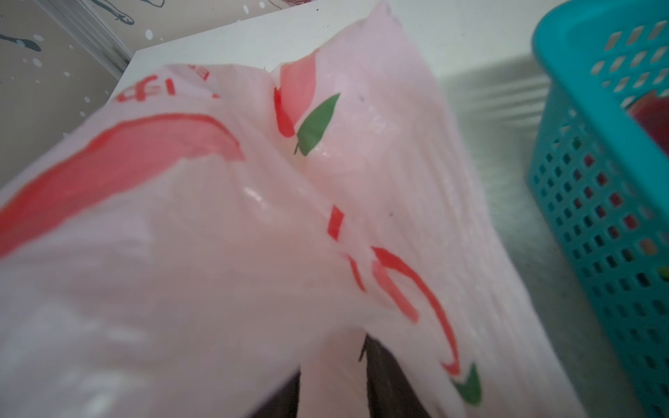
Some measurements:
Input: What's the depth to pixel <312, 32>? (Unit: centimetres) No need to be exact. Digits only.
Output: 36
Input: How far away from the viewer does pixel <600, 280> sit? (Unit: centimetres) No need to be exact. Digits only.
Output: 13
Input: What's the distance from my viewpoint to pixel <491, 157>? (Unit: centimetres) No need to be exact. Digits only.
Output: 21
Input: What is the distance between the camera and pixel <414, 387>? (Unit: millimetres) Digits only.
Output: 128
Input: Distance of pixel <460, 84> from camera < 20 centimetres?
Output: No.
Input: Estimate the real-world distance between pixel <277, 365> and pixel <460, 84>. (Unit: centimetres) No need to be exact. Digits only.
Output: 30
